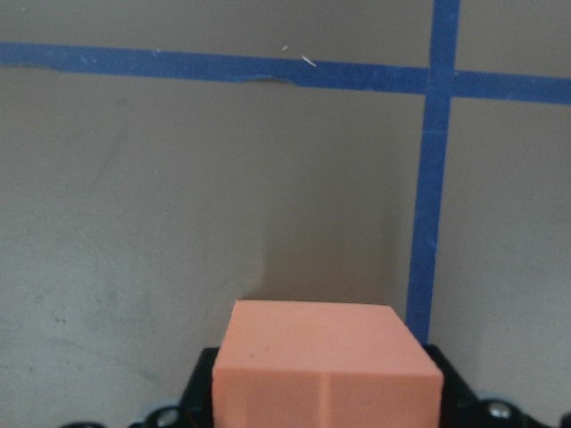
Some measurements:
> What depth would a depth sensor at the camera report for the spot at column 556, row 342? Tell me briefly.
Close to 16.8 cm.
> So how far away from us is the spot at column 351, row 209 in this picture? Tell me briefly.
Roughly 16.3 cm from the viewpoint.
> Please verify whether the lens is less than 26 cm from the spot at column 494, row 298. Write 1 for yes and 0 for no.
1
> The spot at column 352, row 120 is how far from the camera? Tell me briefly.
About 16.0 cm from the camera.
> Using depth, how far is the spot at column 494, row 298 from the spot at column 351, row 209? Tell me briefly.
The distance is about 6.8 cm.
